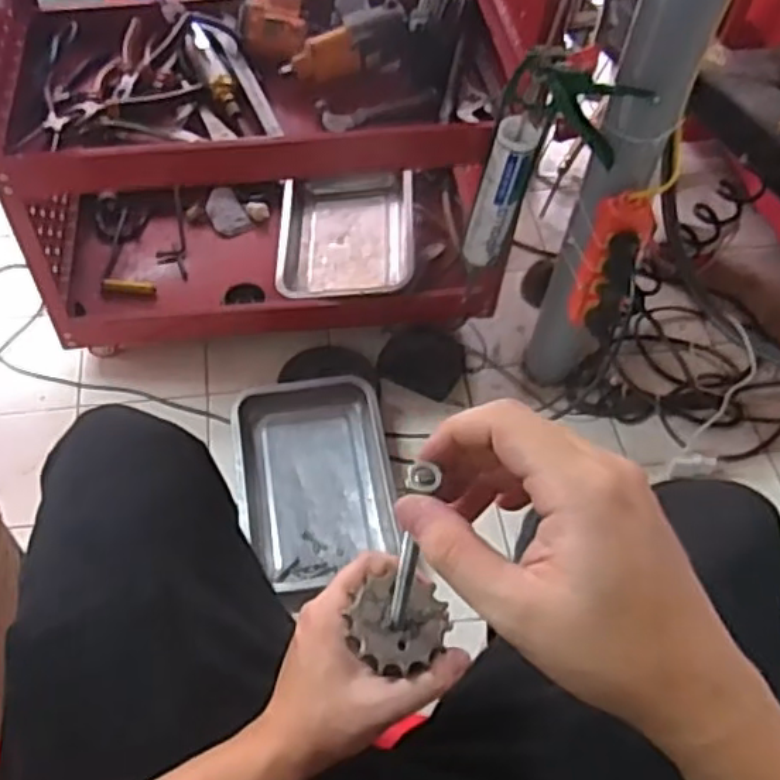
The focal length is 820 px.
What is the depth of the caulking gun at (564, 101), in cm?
98.6
